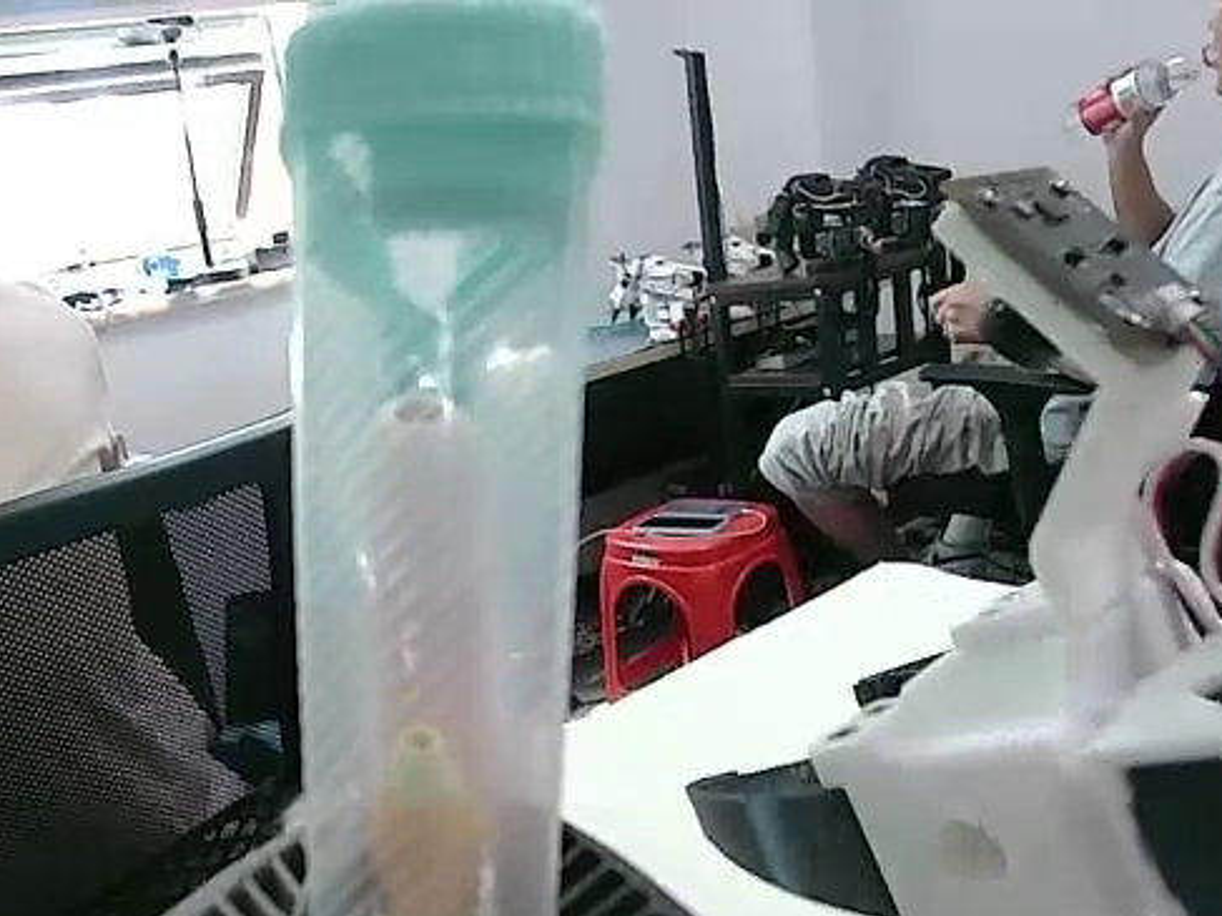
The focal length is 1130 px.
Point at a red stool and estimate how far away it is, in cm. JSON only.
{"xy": [711, 553], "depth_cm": 178.5}
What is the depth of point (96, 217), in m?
1.90
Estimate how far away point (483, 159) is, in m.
0.11
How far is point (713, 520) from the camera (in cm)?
186.9
